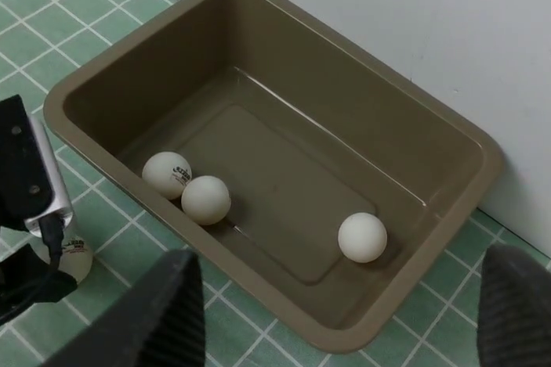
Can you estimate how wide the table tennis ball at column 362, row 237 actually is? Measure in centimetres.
3.9
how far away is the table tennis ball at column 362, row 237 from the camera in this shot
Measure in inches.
22.3
